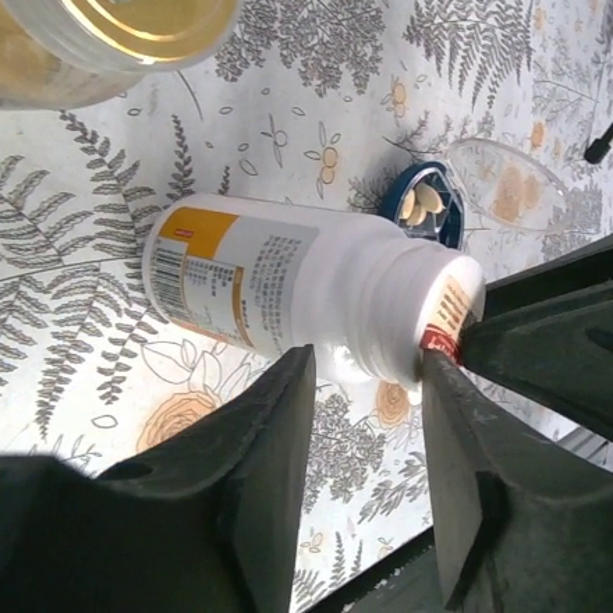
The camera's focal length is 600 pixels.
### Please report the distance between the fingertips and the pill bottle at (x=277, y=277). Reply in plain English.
The pill bottle at (x=277, y=277) lies roughly 1.3 inches from the fingertips.

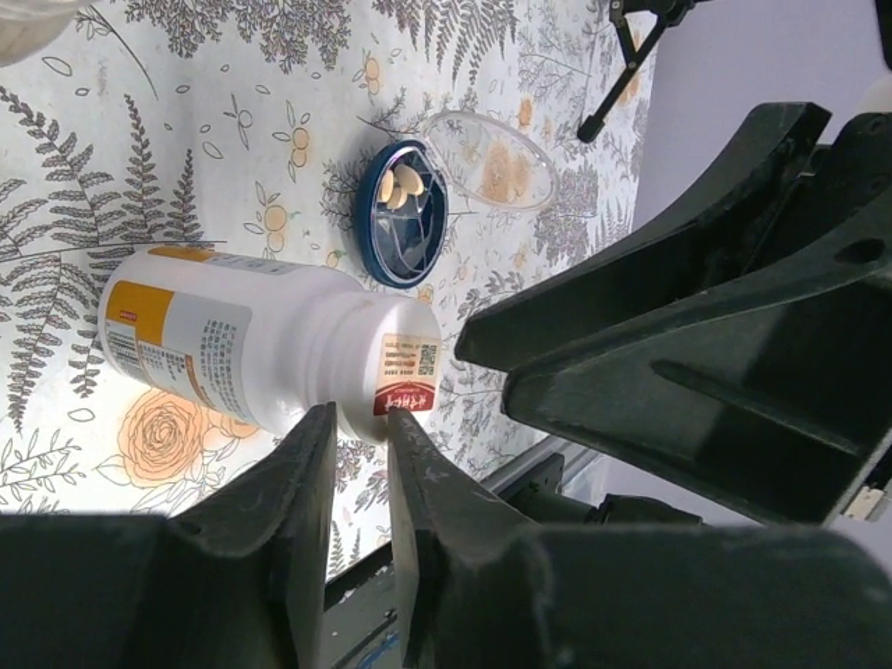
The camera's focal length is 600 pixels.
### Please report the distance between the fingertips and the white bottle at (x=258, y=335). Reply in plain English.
The white bottle at (x=258, y=335) lies roughly 1.3 inches from the fingertips.

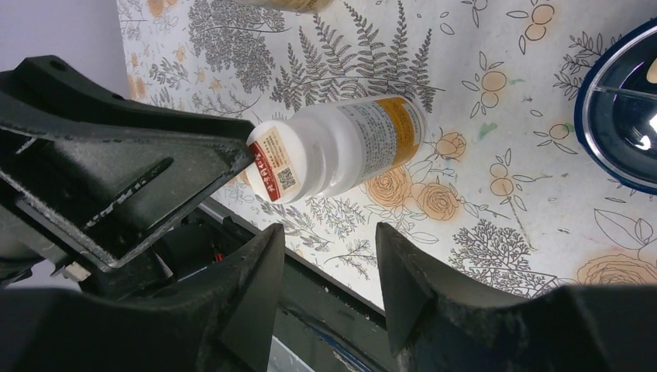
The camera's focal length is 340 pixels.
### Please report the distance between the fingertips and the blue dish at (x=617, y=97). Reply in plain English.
The blue dish at (x=617, y=97) lies roughly 5.4 inches from the fingertips.

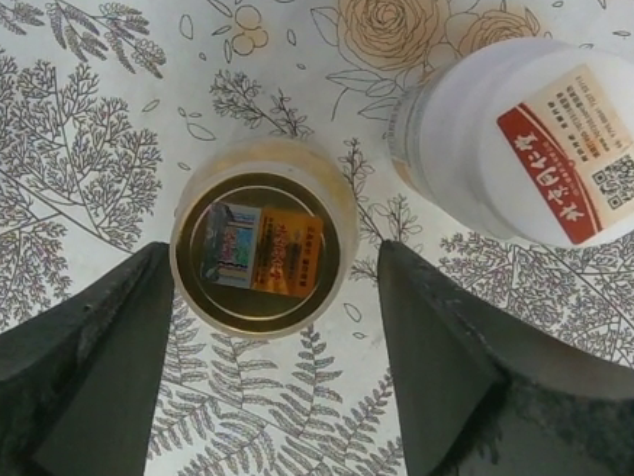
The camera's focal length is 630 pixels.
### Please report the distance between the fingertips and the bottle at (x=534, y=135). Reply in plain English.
The bottle at (x=534, y=135) lies roughly 2.5 inches from the fingertips.

